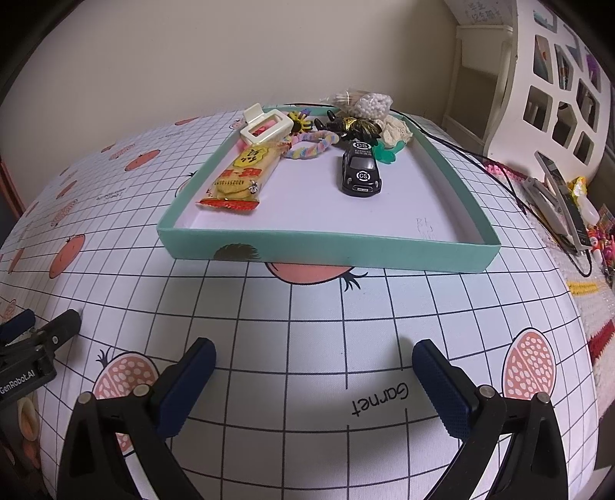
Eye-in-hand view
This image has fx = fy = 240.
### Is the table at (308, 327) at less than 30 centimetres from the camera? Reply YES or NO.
YES

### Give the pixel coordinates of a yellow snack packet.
(240, 177)

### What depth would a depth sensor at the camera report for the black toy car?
around 18.0 centimetres

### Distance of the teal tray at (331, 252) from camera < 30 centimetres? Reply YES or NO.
YES

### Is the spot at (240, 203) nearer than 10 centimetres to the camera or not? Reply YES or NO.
NO

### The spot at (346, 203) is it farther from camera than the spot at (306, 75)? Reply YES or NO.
NO

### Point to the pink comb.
can't see any pink comb

